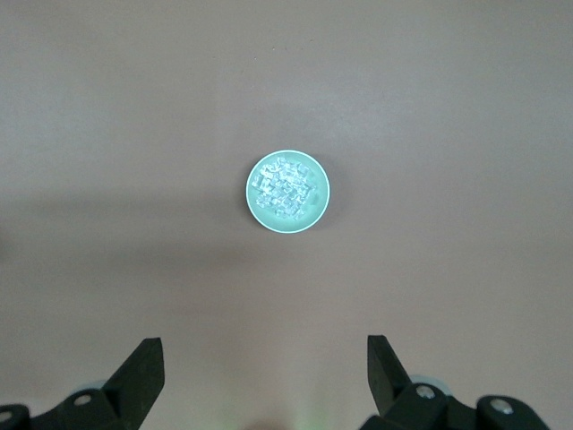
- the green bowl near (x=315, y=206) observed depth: 58.5 cm.
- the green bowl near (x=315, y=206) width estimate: 13.5 cm.
